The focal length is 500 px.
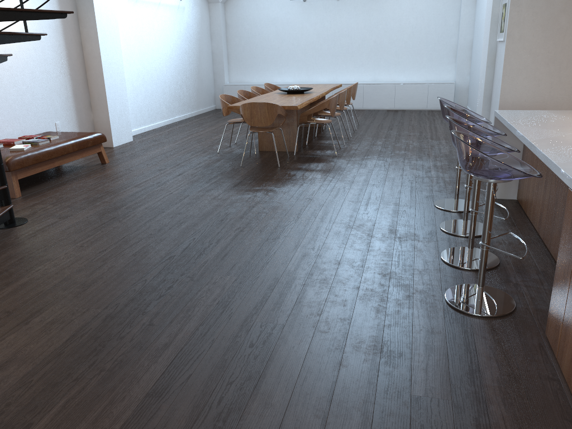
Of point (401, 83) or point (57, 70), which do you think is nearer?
point (57, 70)

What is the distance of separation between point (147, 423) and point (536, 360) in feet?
6.04

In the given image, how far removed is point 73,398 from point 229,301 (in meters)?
1.06

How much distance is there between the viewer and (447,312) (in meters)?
2.86

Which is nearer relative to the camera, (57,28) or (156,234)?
(156,234)

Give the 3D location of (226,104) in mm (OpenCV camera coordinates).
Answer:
(-858, -1591, 7142)

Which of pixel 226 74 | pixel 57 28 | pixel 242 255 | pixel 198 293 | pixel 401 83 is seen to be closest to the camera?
pixel 198 293

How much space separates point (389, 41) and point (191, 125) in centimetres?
515

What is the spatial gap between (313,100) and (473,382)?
564 cm

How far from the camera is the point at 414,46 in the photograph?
11566 millimetres

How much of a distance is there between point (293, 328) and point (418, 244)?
153 cm

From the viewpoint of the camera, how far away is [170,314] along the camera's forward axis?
292 cm

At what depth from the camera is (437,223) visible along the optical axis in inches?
169

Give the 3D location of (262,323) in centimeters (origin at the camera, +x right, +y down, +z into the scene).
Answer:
(-13, 62, 281)

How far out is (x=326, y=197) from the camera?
510cm

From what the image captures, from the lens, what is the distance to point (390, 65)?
38.8 feet

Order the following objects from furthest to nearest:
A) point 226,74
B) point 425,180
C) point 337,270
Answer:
point 226,74
point 425,180
point 337,270

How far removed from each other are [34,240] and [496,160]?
3.61 metres

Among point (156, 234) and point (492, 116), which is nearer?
point (156, 234)

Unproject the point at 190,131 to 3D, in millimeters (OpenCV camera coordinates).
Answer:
(-1816, -1582, 9448)

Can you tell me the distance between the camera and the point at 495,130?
3939 millimetres

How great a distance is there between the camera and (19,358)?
8.34 ft

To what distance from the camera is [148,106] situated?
966 cm
